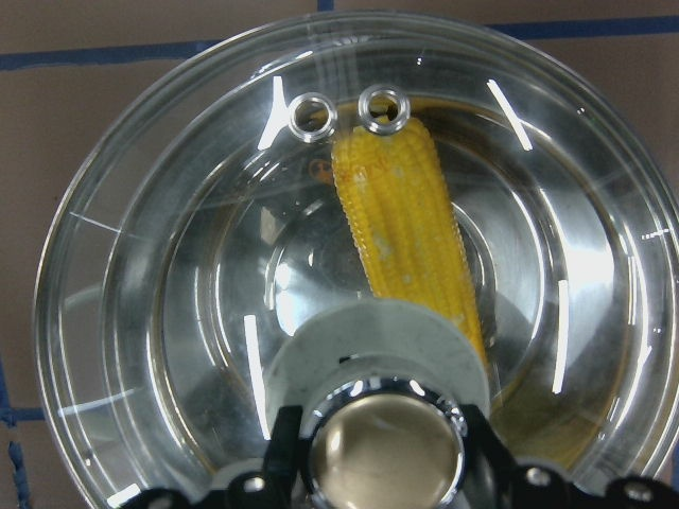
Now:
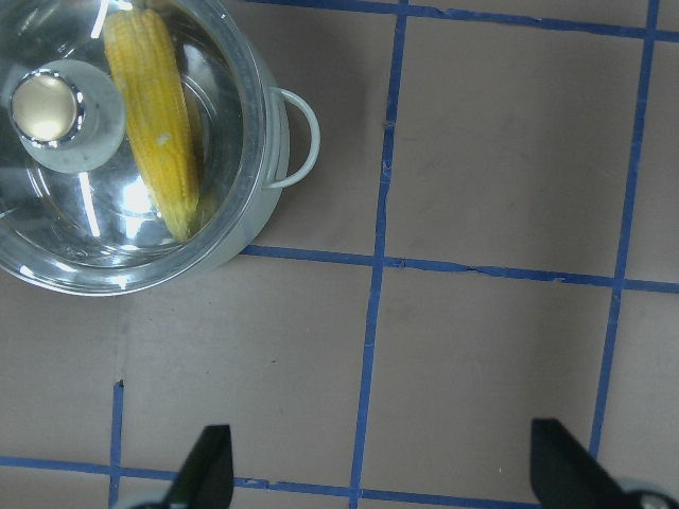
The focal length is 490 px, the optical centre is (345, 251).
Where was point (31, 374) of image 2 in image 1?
out of view
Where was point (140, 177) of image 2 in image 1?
hidden
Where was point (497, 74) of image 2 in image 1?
out of view
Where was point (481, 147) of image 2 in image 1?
out of view
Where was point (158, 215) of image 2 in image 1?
hidden
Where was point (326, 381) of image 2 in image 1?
out of view
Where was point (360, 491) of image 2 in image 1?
out of view
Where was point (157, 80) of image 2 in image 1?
[439, 236]
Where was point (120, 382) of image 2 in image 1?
out of view
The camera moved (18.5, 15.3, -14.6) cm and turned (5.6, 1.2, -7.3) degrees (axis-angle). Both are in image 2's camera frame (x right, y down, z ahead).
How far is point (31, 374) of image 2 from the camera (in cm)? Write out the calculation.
In image 1: out of view, so can't triangulate
Depth by eye ≈ 49.0 cm
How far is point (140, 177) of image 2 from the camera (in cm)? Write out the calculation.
In image 1: hidden, so can't triangulate
Depth by eye ≈ 39.6 cm
